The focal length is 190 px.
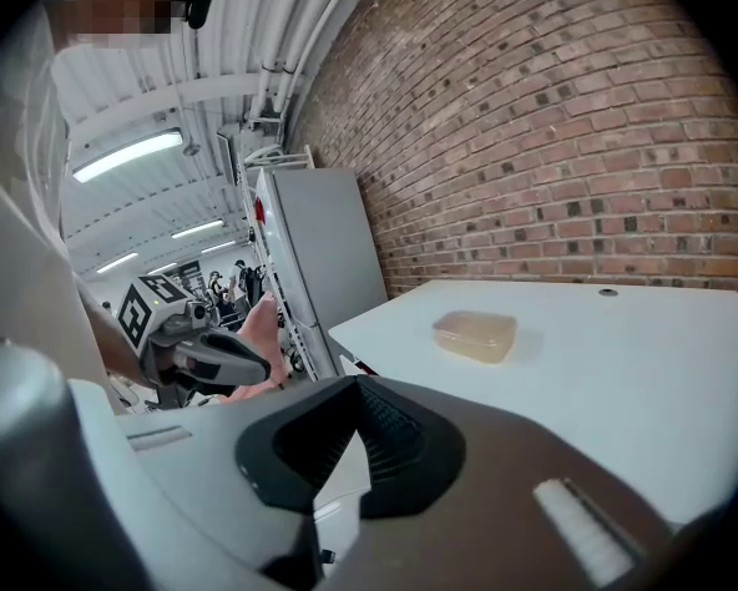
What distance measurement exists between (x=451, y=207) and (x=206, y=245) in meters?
4.988

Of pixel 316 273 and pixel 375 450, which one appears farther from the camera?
pixel 316 273

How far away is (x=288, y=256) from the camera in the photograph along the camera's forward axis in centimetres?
86.3

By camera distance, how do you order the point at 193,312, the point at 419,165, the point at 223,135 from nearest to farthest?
the point at 193,312 < the point at 419,165 < the point at 223,135

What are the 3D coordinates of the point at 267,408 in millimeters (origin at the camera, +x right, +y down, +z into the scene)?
(-40, 45, 63)

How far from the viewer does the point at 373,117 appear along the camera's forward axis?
31.81 inches

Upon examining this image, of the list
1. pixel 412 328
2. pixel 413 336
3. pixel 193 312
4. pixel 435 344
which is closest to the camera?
pixel 193 312

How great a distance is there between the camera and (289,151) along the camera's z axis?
1.923m

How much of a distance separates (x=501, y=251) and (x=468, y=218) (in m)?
0.186

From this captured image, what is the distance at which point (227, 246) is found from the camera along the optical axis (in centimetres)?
370.0

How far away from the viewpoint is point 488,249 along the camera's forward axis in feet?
2.190

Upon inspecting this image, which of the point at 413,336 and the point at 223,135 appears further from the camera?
the point at 223,135

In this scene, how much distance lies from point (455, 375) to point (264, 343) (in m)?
1.175

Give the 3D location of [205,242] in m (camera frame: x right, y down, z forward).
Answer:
(-3.797, -1.194, 3.398)

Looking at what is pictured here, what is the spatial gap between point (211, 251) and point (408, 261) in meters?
4.671

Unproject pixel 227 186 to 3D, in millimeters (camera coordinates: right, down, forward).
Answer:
(-2688, -2059, 2716)

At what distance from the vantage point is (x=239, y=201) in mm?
3397

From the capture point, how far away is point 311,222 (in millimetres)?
919

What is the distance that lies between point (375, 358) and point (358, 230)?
2.765 feet

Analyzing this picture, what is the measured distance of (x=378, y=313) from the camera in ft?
2.387

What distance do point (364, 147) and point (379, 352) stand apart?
45.62 inches

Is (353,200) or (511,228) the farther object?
(353,200)

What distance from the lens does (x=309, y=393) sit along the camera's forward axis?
0.081 metres
